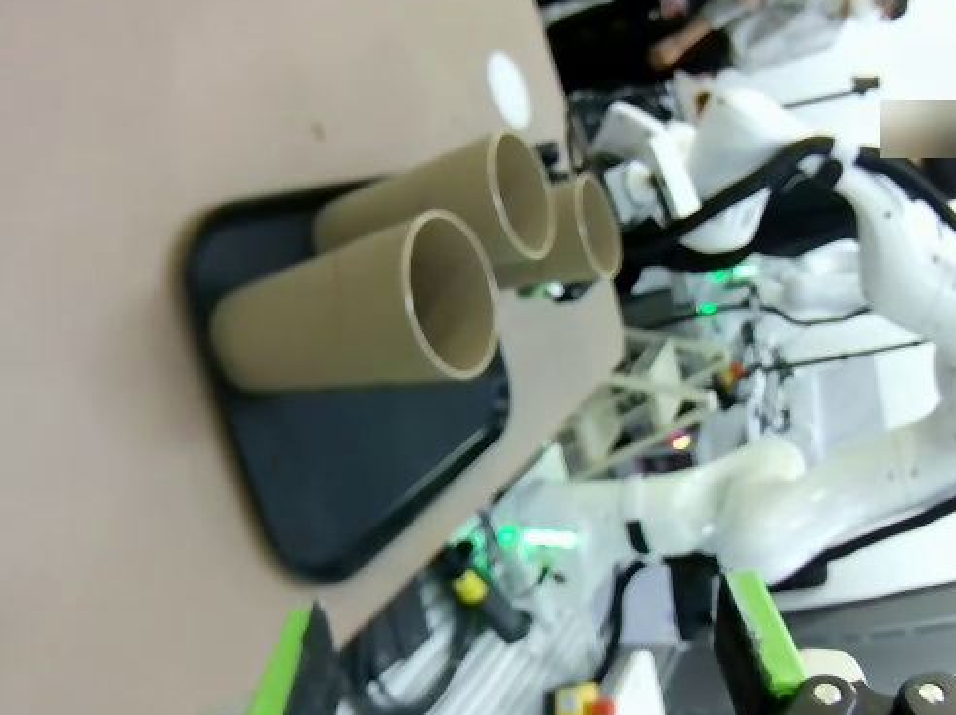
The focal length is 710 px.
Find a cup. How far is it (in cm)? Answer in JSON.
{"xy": [386, 309], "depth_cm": 33.2}
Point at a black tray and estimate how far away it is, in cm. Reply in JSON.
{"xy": [343, 465], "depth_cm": 49.9}
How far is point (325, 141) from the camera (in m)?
0.538
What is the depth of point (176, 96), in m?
0.413
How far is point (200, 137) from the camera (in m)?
0.428
